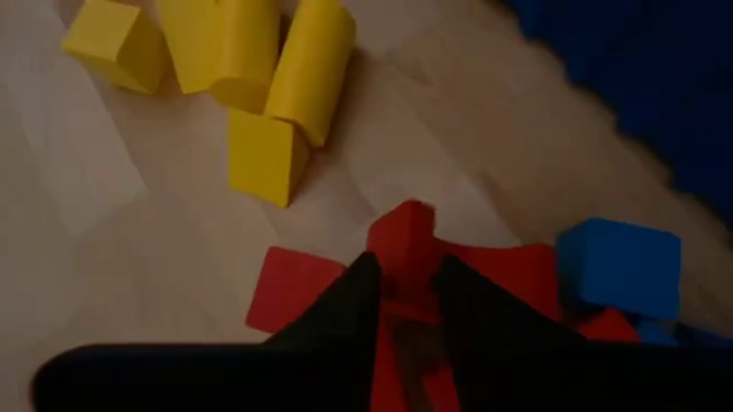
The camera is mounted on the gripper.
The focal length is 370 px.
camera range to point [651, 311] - 4.8 inches
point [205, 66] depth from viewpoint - 7.1 inches
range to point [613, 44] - 5.9 inches
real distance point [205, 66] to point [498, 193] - 6.0 inches
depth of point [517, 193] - 6.6 inches
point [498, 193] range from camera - 6.6 inches
